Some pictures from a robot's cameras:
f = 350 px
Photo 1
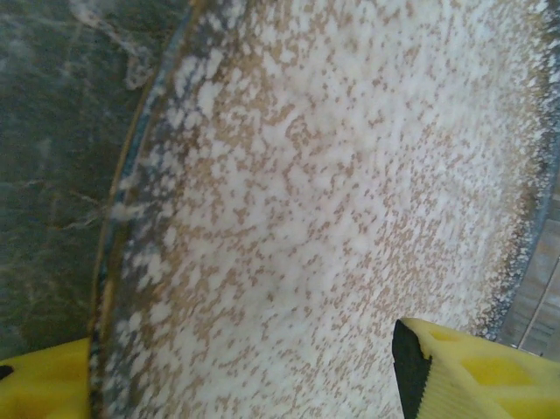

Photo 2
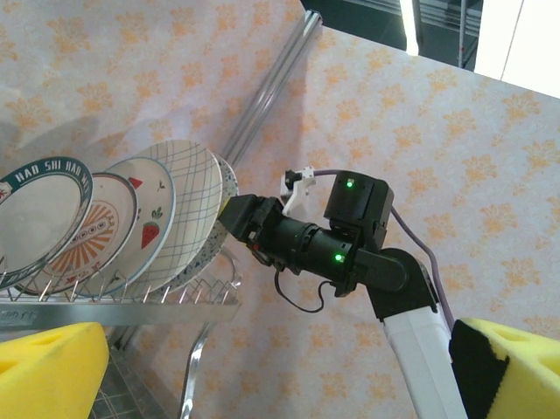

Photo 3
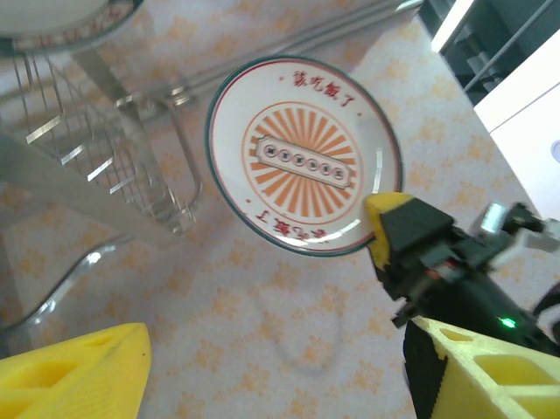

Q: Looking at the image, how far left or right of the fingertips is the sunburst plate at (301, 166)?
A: right by 1.7 cm
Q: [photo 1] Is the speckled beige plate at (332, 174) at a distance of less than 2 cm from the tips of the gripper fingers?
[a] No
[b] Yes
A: [a]
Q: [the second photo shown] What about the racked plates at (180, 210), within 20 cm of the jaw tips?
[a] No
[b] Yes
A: [a]
